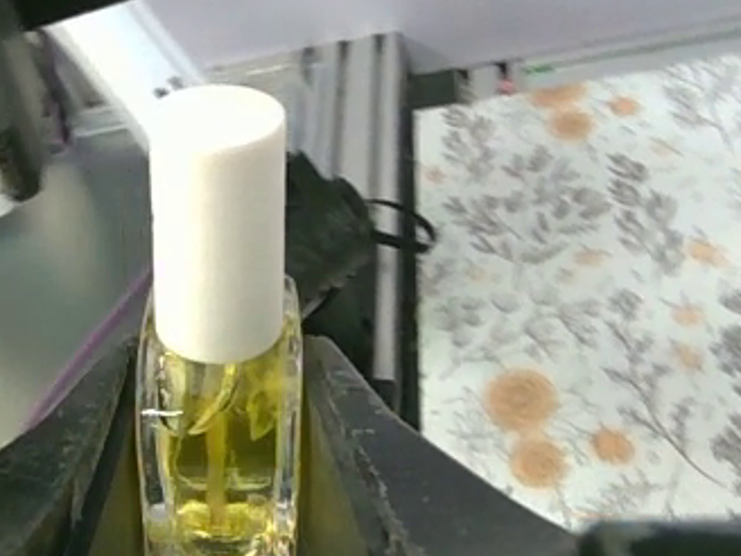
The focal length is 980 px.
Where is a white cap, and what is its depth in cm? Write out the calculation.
Position in the image: (215, 123)
Opposite edges: (216, 87), (216, 362)
Size in the image = 362 - 87 = 275 px
Actual size: about 3.2 cm
Distance = focal length * actual size / size in the image = 980 * 3.2 / 275 = 11.4 cm
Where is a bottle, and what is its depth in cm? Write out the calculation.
Position in the image: (215, 383)
Opposite edges: (143, 339), (299, 339)
Size in the image = 299 - 143 = 156 px
Actual size: about 1.9 cm
Distance = focal length * actual size / size in the image = 980 * 1.9 / 156 = 11.9 cm
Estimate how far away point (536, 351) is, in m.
0.56
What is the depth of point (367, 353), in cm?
59.4
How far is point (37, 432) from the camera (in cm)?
10.2
